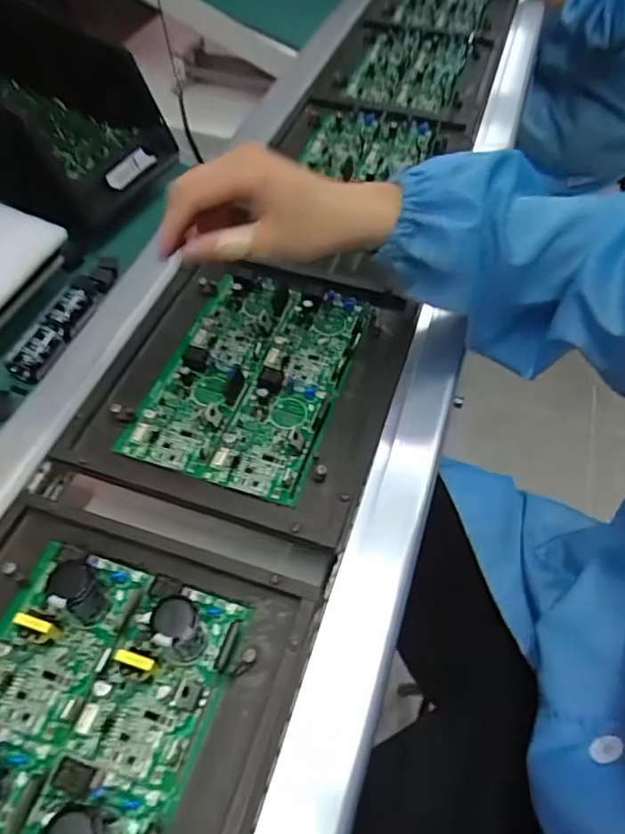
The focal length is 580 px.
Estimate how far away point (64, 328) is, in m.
0.50
